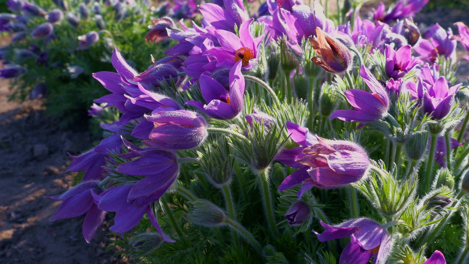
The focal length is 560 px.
The width across the flower bud at [177, 129] works out to 1.9 cm.
The width across the unopened bud at [207, 214] works out to 1.4 cm.
From the look of it, the drooping flower bell at [321, 161] is 26.0 cm from the camera.
The green stem at [267, 200] and the flower bud at [177, 129] sit about 7.6 cm from each other.
Measured along its longest side, the drooping flower bell at [321, 161] is about 4.4 cm.
